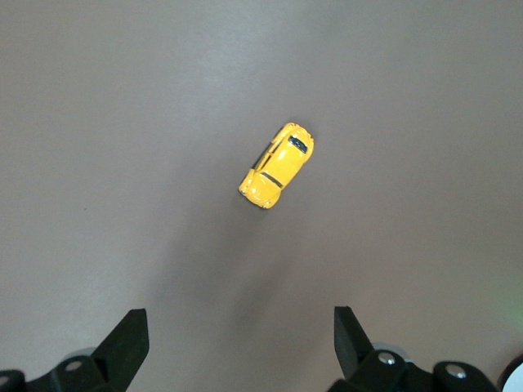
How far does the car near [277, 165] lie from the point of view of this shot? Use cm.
36 cm

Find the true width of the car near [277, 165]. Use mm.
44 mm

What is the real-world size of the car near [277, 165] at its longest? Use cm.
11 cm

